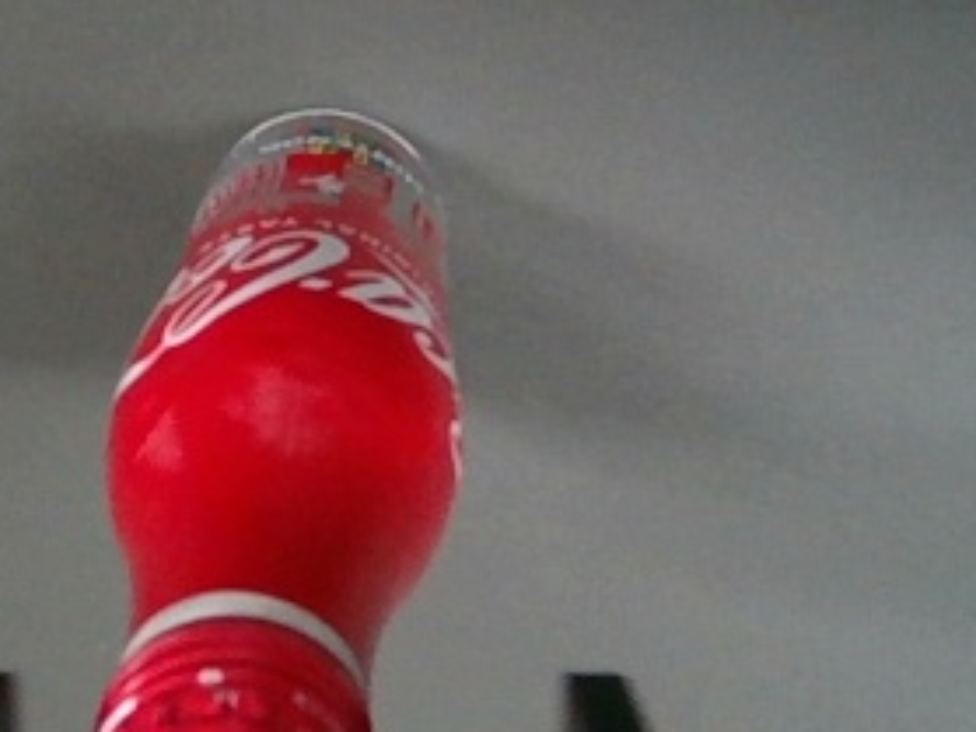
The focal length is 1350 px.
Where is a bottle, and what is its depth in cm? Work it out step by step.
Location: (288, 432)
Edges: (114, 515), (438, 539)
Apparent size = √((438 - 114)² + (539 - 515)²) = 325 px
Real size ≈ 4.1 cm
Distance = focal length · real size / apparent size = 1350 · 4.1 / 325 = 17.0 cm
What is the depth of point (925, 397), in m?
0.299
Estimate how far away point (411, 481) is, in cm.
16.5
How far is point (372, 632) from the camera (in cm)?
15.3
